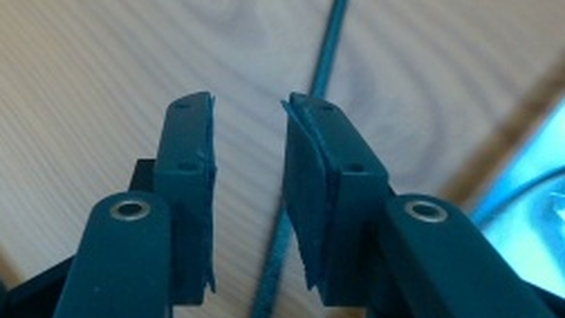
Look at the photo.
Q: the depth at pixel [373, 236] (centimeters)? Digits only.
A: 8.0
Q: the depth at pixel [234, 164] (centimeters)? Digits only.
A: 16.3
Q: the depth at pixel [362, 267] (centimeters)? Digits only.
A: 8.2
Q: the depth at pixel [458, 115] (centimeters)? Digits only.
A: 18.2
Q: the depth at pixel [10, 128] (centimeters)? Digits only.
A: 15.3
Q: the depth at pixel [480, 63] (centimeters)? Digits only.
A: 18.9
